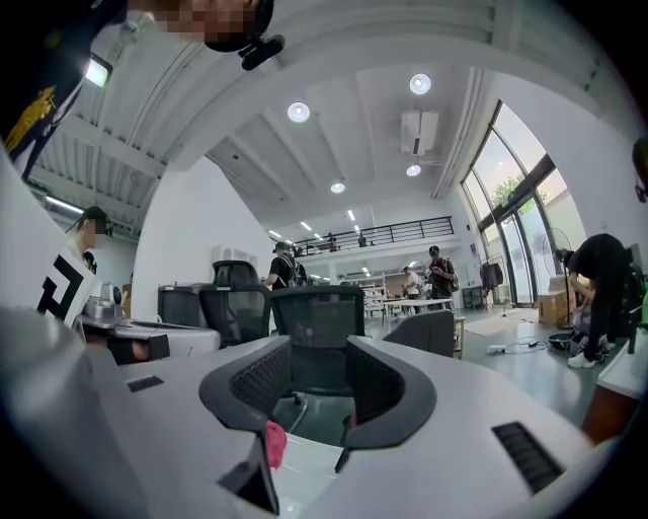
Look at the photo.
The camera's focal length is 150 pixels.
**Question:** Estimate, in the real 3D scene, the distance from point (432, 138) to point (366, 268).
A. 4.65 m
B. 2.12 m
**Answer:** A

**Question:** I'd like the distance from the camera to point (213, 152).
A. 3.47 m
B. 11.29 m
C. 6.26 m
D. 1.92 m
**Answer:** A

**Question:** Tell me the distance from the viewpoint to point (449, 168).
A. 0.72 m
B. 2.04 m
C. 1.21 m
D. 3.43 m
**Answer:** D

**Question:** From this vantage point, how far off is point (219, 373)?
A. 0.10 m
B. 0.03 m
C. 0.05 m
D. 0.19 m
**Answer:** C

